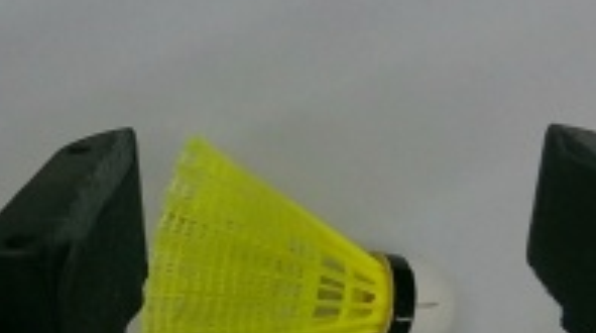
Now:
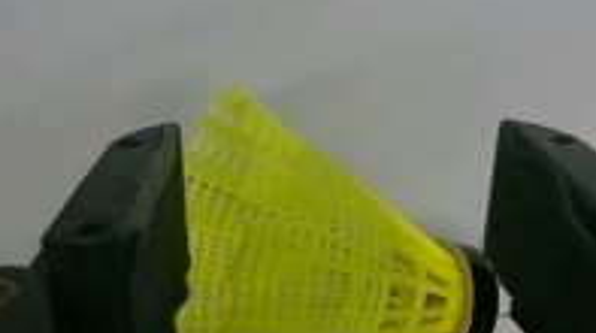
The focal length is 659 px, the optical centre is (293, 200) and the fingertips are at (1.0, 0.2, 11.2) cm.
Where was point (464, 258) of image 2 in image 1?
[387, 262]
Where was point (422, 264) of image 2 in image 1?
[351, 264]
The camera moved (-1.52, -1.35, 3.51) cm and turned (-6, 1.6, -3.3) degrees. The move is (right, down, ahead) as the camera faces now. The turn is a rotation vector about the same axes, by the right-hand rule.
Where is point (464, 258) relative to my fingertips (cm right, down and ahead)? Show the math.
Match in image 1: (387, 262)
Lens distortion: small
With the camera's turn undone = (387, 262) rotated by (6, -1.6, 3.3) degrees = (366, 197)
Parallax in x = 366 - 464 = -98 px
Pixels from centre = 366 - 293 = 73 px
Depth = (focal length · move right - pixels from centre · move ahead) / parallax = (659 · (-1.52) - 73 · 3.51) / (-98) = (-1001.68 - 256.23) / (-98) = -1257.91 / (-98) = 12.8 cm
Right of the camera = (x - centre x) · depth / focal length = (464 - 293) · 12.8 / 659 = 3.3 cm
Down from the camera = (y - centre y) · depth / focal length = (258 - 200) · 12.8 / 659 = 1.1 cm
From the fingertips = (right, down, depth) - fingertips = (3.3, 1.1, 12.8) - (1.0, 0.2, 11.2) = (2.3, 0.9, 1.6) cm
Between the fingers? maybe
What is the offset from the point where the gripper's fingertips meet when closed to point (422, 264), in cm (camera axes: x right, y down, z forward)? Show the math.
Match in image 1: (351, 264)
Lens distortion: small
With the camera's turn undone = (351, 264) rotated by (6, -1.6, 3.3) degrees = (330, 197)
Parallax in x = 330 - 422 = -92 px
Pixels from centre = 330 - 293 = 37 px
Depth = (focal length · move right - pixels from centre · move ahead) / parallax = (659 · (-1.52) - 37 · 3.51) / (-92) = (-1001.68 - 129.87) / (-92) = -1131.55 / (-92) = 12.3 cm
Right of the camera = (x - centre x) · depth / focal length = (422 - 293) · 12.3 / 659 = 2.4 cm
Down from the camera = (y - centre y) · depth / focal length = (264 - 200) · 12.3 / 659 = 1.2 cm
From the fingertips = (right, down, depth) - fingertips = (2.4, 1.2, 12.3) - (1.0, 0.2, 11.2) = (1.4, 1.0, 1.1) cm
Between the fingers? maybe
